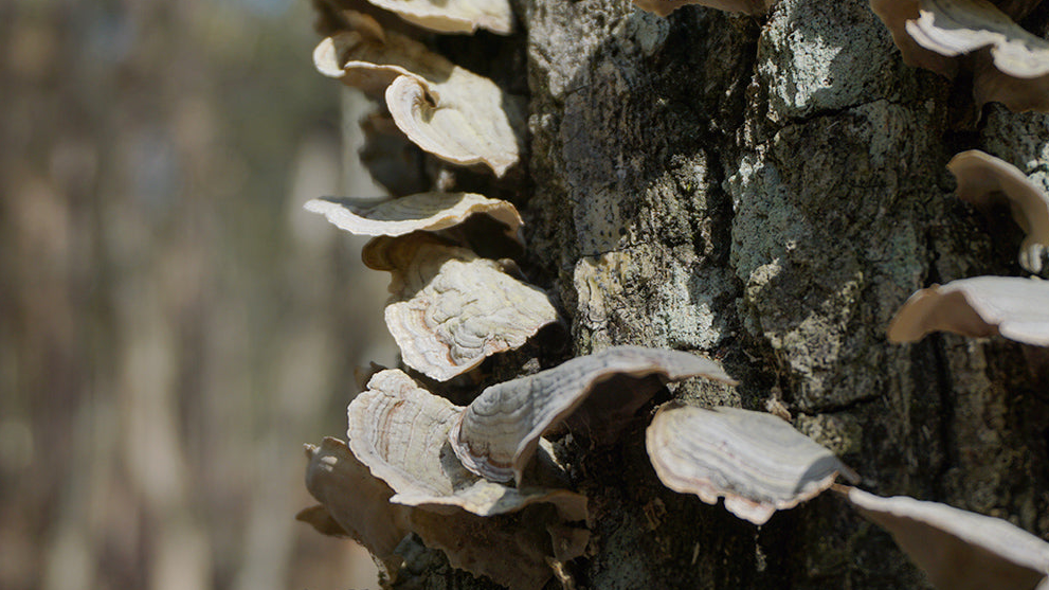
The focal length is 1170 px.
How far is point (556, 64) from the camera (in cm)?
26.6
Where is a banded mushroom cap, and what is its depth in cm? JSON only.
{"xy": [1000, 569], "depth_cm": 17.2}
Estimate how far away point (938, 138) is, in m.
0.222
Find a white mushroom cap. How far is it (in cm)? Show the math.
Location: (559, 398)
Endpoints: (453, 444), (708, 360)
Apparent size = sqrt((708 - 453)^2 + (444 - 360)^2) = 268 px
Real size: about 4.7 cm
Depth = focal length * real size / apparent size = 1170 * 4.7 / 268 = 20.5 cm
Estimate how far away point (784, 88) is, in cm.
23.0
